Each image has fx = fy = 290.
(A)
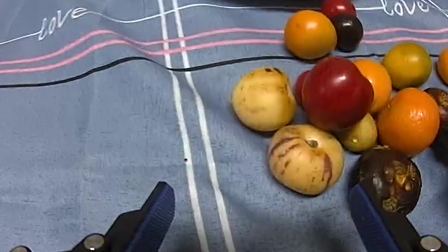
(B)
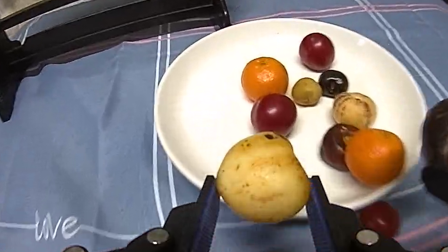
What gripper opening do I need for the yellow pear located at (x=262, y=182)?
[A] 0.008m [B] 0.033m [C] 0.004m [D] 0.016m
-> [B]
